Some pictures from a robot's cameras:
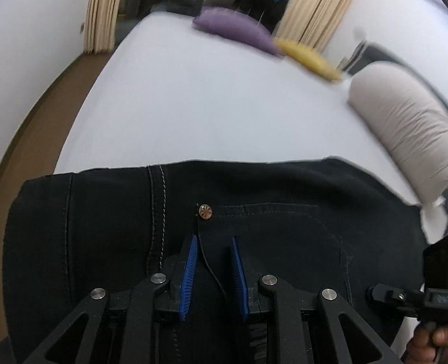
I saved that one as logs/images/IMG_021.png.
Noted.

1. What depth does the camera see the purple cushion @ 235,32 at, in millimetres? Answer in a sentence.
From the viewpoint of this photo, the purple cushion @ 235,32 is 605 millimeters away.
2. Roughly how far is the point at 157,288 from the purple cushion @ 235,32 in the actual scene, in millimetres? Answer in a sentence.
A straight line from the point at 157,288 to the purple cushion @ 235,32 would be 826 millimeters long.
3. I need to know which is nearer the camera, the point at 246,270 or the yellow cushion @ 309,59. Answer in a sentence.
Comparing the point at 246,270 and the yellow cushion @ 309,59, the smaller distance from the camera belongs to the point at 246,270.
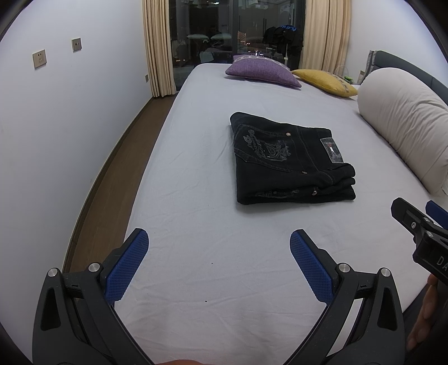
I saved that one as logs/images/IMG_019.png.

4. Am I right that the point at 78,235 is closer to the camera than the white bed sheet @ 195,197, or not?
nope
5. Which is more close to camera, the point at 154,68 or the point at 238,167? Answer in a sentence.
Between the point at 238,167 and the point at 154,68, the nearer to the camera turns out to be the point at 238,167.
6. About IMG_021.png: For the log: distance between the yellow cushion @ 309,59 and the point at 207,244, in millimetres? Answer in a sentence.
The estimated distance from the point at 207,244 to the yellow cushion @ 309,59 is 1053 millimeters.
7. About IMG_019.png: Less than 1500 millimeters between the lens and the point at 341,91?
yep
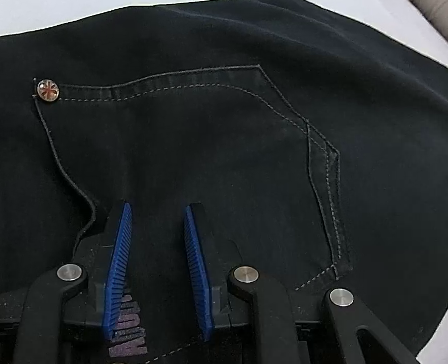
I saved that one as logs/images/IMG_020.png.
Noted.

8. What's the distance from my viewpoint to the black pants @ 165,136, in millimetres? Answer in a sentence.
The black pants @ 165,136 have a depth from the camera of 129 millimeters.
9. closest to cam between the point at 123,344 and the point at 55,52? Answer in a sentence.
Of the point at 123,344 and the point at 55,52, the shallower in depth is the point at 123,344.
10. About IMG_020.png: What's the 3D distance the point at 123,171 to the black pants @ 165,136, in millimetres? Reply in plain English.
Straight-line distance, the point at 123,171 to the black pants @ 165,136: 24 millimeters.
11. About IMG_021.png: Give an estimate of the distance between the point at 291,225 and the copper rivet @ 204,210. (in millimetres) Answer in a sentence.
The point at 291,225 and the copper rivet @ 204,210 are 71 millimeters apart.
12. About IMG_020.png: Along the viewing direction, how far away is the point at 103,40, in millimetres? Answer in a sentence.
The distance from the camera to the point at 103,40 is 132 millimeters.
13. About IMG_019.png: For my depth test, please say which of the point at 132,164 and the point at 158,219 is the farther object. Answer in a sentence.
When the point at 132,164 and the point at 158,219 are compared by camera distance, the farther is the point at 132,164.
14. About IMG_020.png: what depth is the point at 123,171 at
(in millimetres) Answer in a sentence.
Measured from the camera, the point at 123,171 is 118 millimeters away.
